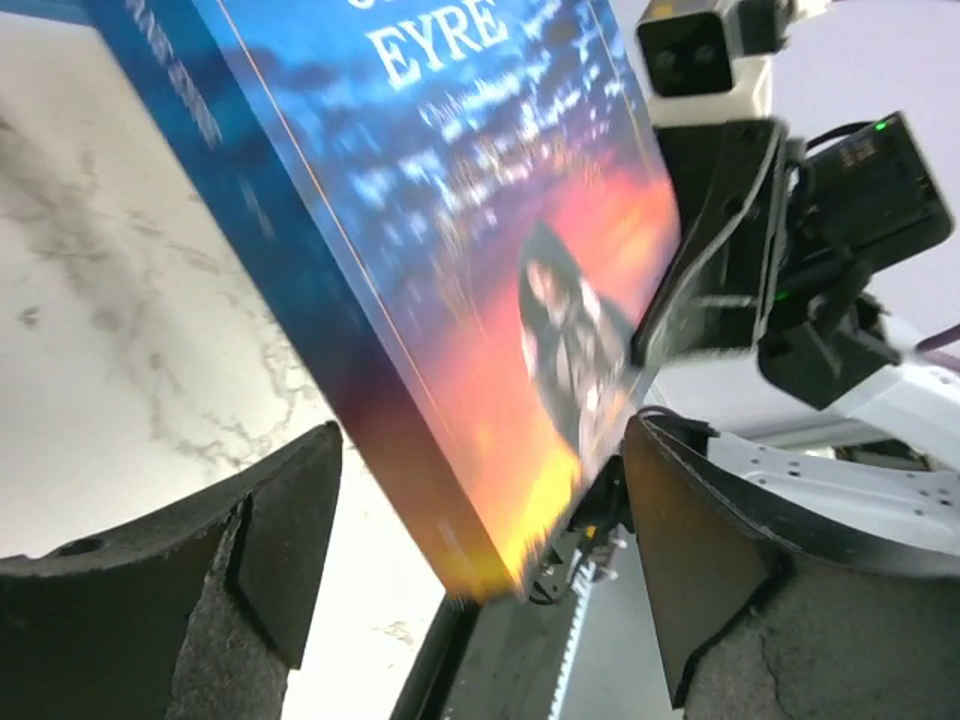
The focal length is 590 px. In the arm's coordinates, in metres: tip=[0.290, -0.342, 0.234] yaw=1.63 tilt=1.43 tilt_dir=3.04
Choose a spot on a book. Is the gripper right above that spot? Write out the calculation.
Book: pixel (431, 179)
Going straight down, the gripper lands at: (481, 435)
Gap right in the image ≈ -0.037 m
Gap up in the image ≈ 0.047 m
Image right, in the arm's axes = (cos(yaw), sin(yaw)) = (cos(1.63), sin(1.63)) = (-0.059, 0.998)
Image up, in the arm's axes = (-sin(yaw), cos(yaw)) = (-0.998, -0.059)
Move = gap right × image right + gap up × image up = -0.037 × (-0.059, 0.998) + 0.047 × (-0.998, -0.059) = (-0.045, -0.040) m
Goal = tip + move = (0.290, -0.342) + (-0.045, -0.040) = (0.245, -0.382) m
Length of the move = √((-0.045)² + (-0.040)²) = 0.060 m
Lined up (within 0.02 m)? 0.060 ≥ 0.02, so no
